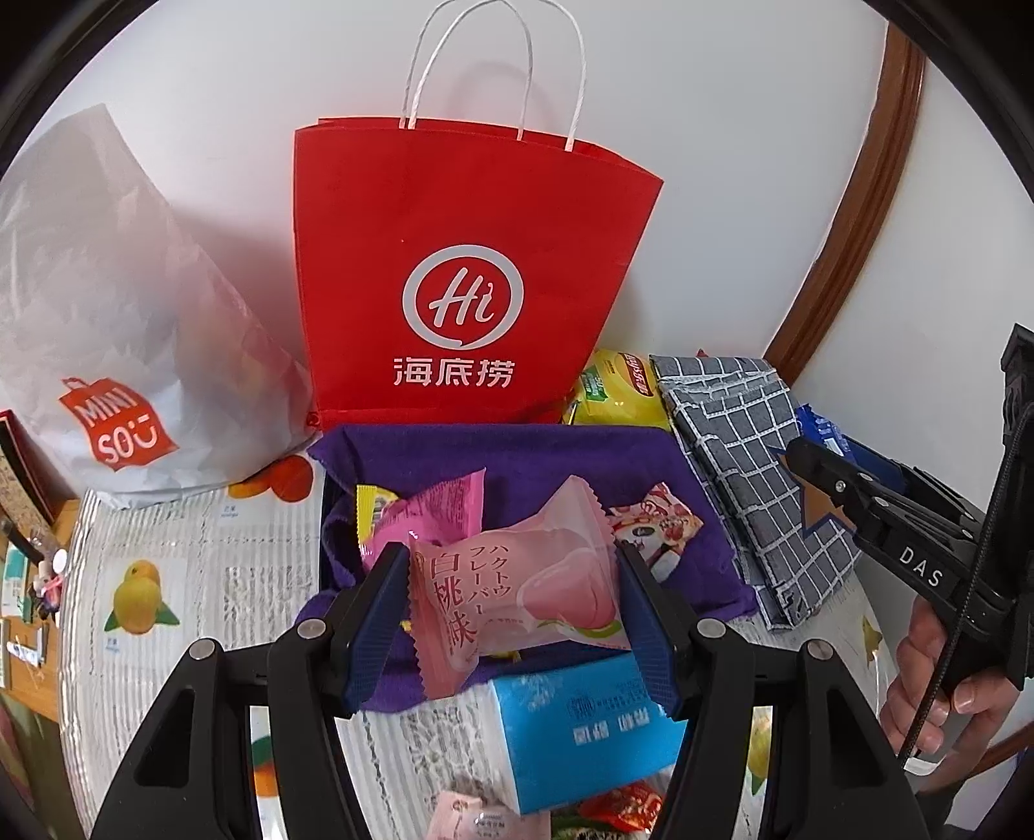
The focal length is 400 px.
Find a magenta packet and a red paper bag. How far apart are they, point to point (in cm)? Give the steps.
Magenta packet: pixel (430, 517), depth ≈ 24.8 cm
Red paper bag: pixel (466, 278), depth ≈ 24.4 cm
Offset in the image plane ≈ 15.7 cm
Depth offset = 24.8 - 24.4 = 0.4 cm
Straight-line distance = √(offset in the image plane² + depth offset²) = √(15.7² + 0.4²) = 15.7 cm
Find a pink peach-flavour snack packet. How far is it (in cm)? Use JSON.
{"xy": [517, 588], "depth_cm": 9.9}
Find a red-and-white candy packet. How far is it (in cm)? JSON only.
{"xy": [653, 527], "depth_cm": 27.4}
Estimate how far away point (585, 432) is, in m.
0.376
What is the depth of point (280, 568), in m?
0.256
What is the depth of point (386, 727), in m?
0.204
